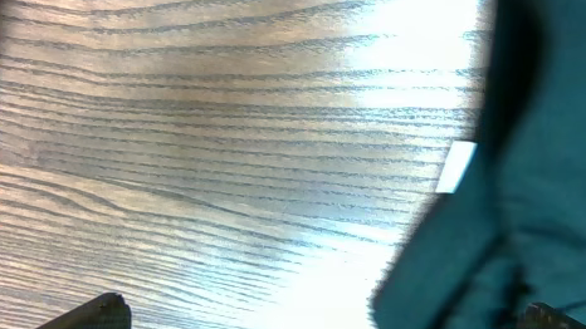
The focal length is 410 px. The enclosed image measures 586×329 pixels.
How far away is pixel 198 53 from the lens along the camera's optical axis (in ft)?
0.594

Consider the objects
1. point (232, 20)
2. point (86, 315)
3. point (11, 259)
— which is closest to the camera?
point (86, 315)

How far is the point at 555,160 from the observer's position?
18.0 cm

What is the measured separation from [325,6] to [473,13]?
0.203 ft

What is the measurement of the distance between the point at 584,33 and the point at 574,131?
4.3 centimetres

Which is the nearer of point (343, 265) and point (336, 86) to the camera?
point (336, 86)

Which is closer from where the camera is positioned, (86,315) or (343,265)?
(86,315)

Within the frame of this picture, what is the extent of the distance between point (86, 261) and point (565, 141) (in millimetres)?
244

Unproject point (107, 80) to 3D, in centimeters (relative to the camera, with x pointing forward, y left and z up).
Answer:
(18.9, 8.2, 3.7)

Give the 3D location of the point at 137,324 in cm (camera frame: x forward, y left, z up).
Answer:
(23.0, 8.5, -8.8)

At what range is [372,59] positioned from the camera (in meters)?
0.174

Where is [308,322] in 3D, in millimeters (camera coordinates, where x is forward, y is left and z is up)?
(219, -9, -86)

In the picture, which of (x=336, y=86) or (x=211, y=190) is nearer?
(x=336, y=86)

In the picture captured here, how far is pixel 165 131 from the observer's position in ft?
0.635

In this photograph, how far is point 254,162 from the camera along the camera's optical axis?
194 millimetres

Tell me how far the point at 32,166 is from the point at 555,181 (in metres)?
0.249

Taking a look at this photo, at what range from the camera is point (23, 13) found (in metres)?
0.183

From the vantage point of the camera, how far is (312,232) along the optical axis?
203mm

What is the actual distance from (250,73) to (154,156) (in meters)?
0.061

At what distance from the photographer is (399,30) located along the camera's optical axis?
0.557 feet

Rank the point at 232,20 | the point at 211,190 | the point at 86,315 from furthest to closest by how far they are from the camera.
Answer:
the point at 211,190
the point at 232,20
the point at 86,315

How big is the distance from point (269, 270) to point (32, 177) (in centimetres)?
12.4

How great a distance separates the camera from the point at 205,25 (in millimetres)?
177
